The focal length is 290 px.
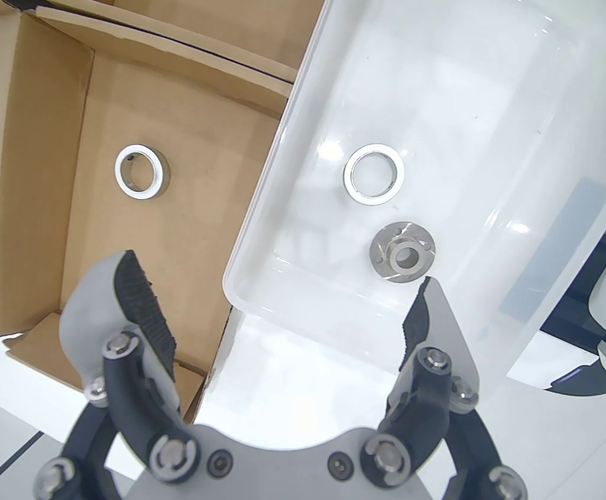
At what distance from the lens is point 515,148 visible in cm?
24.5

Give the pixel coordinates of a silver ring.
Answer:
(374,173)

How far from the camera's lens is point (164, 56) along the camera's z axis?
20.1 centimetres

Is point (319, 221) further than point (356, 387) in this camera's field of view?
No

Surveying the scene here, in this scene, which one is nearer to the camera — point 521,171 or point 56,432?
point 521,171

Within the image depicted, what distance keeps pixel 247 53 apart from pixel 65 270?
0.31 metres

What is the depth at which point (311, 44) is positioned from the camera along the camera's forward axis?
0.15 meters

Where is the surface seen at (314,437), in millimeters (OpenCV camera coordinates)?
(15, 225, 326)

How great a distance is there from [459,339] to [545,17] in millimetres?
286

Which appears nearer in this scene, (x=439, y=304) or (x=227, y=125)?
(x=439, y=304)

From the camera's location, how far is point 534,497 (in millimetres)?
1153

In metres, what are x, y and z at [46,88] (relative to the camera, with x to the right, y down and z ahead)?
(-0.223, -0.142, 0.223)

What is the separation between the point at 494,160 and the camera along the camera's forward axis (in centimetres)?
24.8

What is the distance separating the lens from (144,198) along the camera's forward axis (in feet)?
0.86

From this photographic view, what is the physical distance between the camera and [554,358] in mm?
649

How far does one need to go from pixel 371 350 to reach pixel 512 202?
17.8 centimetres

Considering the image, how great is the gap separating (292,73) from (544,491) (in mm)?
1853

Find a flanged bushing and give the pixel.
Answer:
[403, 252]

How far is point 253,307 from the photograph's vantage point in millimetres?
186
